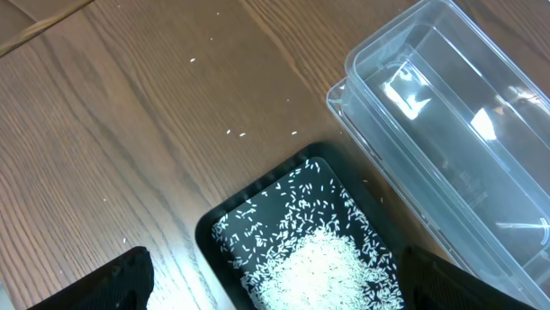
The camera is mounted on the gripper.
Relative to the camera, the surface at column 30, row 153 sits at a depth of 378 millimetres.
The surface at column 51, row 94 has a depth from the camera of 394 millimetres.
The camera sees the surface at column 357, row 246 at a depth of 350 millimetres.
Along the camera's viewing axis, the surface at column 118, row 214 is 363 millimetres out.
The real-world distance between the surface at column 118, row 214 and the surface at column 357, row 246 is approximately 299 millimetres.
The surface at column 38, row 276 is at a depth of 349 millimetres.
